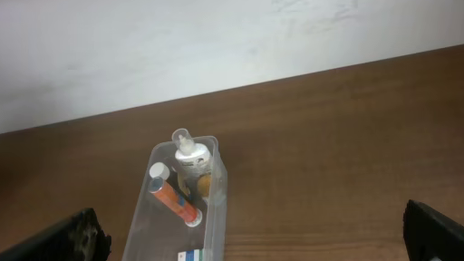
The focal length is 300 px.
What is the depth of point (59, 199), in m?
0.676
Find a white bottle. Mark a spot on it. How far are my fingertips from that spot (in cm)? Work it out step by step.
Where the fingertips would meet: at (238, 223), depth ≈ 9.5 cm
White bottle: at (192, 153), depth ≈ 52.7 cm
Ahead = object depth − fingertip depth = 52.7 − 9.5 = 43.2 cm
Right of the fingertips ≈ -8.4 cm
Down from the fingertips ≈ 3.3 cm
Straight-line distance = √(ahead² + right² + down²) = √(43.2² + (-8.4)² + 3.3²) = 44.1 cm
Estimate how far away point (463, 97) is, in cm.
56.4
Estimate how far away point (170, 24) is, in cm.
63.5
